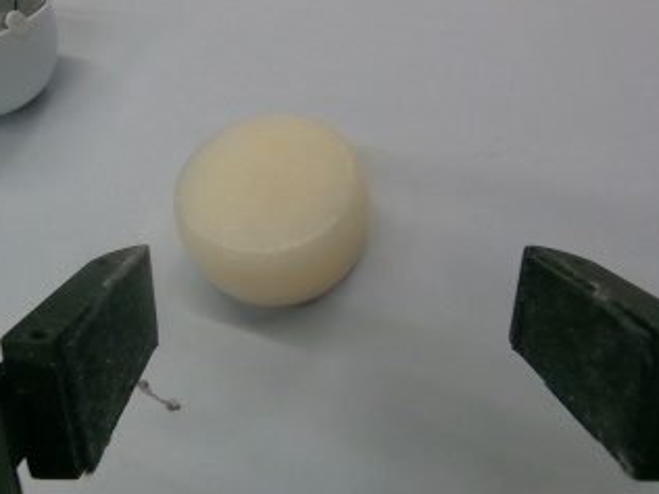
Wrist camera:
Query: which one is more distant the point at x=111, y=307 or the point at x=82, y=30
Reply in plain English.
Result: Comparing the point at x=111, y=307 with the point at x=82, y=30, the object at greater depth is the point at x=82, y=30.
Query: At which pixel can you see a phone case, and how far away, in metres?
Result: I can't find the phone case in this picture.
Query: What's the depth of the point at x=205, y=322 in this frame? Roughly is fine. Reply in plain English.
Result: The depth of the point at x=205, y=322 is 0.16 metres.
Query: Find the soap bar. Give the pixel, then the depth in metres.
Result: x=272, y=209, 0.14 metres
